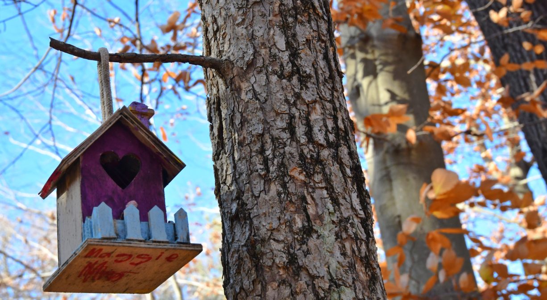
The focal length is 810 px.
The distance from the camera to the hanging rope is 860mm.
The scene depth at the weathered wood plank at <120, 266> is 819mm.
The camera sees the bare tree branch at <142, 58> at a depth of 803mm.
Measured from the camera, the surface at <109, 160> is 904mm away.
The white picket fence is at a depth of 803mm.
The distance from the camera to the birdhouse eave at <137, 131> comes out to 876mm.
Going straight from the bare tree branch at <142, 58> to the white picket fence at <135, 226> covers 166mm.
